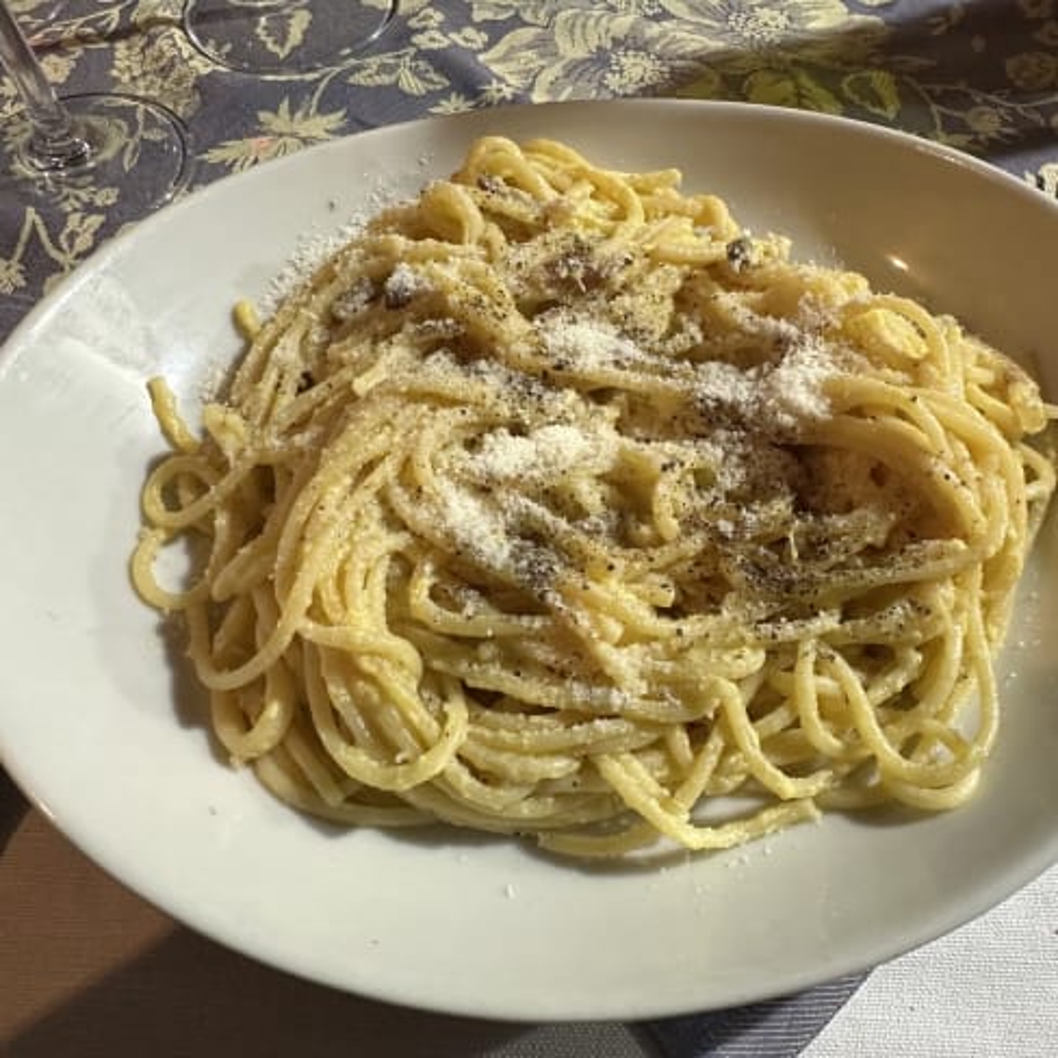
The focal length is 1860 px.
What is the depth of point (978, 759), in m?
0.388
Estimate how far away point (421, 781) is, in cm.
39.0
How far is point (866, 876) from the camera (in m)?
0.375
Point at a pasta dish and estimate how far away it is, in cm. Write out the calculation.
Location: (601, 521)
Endpoints: (146, 501), (1030, 540)
Apparent size = sqrt((1030 - 146)^2 + (540 - 501)^2) = 885 px
Physical size: about 20.0 cm
Distance from the camera = focal length * physical size / apparent size = 1860 * 20.0 / 885 = 42.0 cm
